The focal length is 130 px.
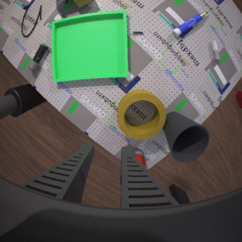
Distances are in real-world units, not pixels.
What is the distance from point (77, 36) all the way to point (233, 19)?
454 millimetres

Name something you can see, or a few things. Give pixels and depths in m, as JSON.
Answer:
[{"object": "tray", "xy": [90, 46], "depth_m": 0.251}, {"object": "battery", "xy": [37, 57], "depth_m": 0.242}, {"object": "marker", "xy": [188, 24], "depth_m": 0.208}, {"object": "cup", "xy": [187, 139], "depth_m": 0.280}]

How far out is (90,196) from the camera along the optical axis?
1441 mm

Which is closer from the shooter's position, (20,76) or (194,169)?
(20,76)

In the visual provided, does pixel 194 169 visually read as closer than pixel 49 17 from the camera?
No

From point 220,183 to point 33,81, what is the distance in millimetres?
2332

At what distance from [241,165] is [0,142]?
3.528m

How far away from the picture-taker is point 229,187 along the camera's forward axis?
1.485m

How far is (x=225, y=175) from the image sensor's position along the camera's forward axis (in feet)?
4.410

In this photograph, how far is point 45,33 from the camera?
0.772 ft

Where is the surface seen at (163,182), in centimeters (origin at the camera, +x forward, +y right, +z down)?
(131.6, 48.0, 71.1)

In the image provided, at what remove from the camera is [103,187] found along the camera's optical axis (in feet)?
4.449

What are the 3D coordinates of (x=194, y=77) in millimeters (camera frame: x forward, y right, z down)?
(274, 182, -107)

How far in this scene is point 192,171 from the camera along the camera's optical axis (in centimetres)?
125.8

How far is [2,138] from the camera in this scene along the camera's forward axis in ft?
3.819

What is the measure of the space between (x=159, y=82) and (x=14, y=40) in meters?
0.434

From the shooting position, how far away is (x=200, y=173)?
4.203 feet

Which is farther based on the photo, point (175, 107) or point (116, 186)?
point (116, 186)
